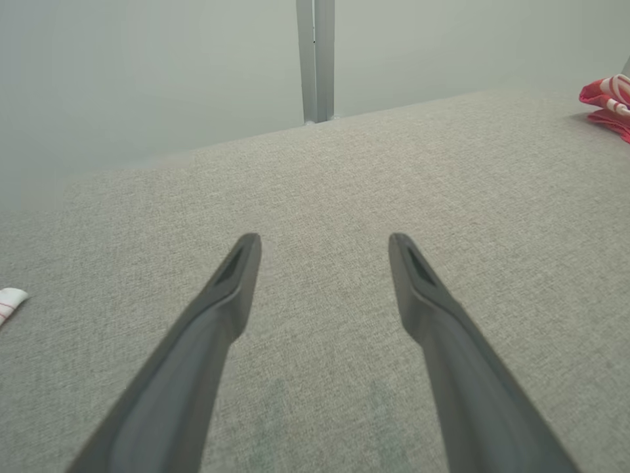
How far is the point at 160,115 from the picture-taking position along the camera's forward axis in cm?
57.4

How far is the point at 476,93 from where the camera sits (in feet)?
1.519

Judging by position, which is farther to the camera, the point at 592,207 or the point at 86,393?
the point at 592,207

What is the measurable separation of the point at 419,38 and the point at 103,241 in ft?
2.425

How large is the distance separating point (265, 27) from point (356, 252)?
0.530 metres

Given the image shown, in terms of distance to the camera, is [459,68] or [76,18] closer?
[76,18]

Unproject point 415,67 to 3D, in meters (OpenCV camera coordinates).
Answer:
(0.234, -0.392, 0.725)

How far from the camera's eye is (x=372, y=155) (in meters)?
0.306

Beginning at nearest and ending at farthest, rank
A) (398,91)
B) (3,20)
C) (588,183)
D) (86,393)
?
(86,393), (588,183), (3,20), (398,91)

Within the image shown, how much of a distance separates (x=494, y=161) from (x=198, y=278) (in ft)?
0.892

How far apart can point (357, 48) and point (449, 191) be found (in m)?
0.525

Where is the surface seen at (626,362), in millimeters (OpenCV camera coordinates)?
(159, 65, 158)

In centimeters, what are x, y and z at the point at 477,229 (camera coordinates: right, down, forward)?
(11.5, -0.5, 22.5)

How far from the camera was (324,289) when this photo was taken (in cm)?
19.1

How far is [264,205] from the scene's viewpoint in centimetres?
25.1

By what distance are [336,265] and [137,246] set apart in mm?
140

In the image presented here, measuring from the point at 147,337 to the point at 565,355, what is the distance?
21.8 cm

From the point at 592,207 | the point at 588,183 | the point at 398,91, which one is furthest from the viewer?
the point at 398,91

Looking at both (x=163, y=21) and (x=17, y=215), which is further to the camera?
(x=163, y=21)

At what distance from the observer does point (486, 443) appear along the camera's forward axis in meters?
0.053

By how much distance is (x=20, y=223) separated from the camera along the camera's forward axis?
0.832 feet

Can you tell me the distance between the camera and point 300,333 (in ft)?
0.562

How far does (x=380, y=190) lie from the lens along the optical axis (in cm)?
26.0
